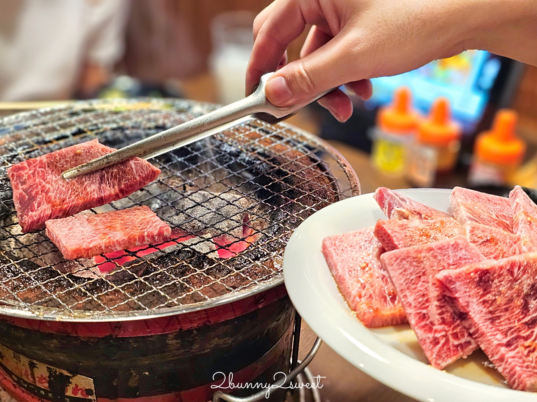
What's the yellow label on bottle's width?
Approx. 4.2 centimeters
